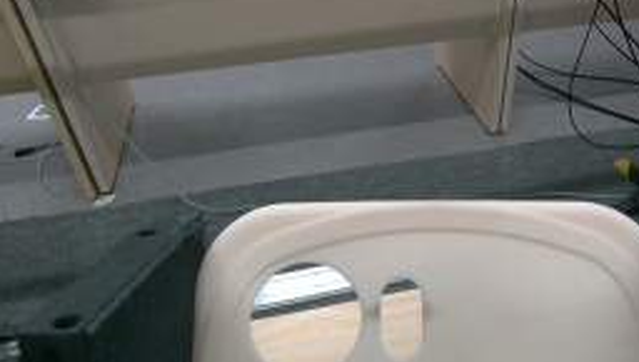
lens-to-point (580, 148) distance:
5 ft
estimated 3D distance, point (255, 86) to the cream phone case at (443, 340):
7 ft
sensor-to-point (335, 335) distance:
1 ft
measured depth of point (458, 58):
6 ft
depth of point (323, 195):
5 ft
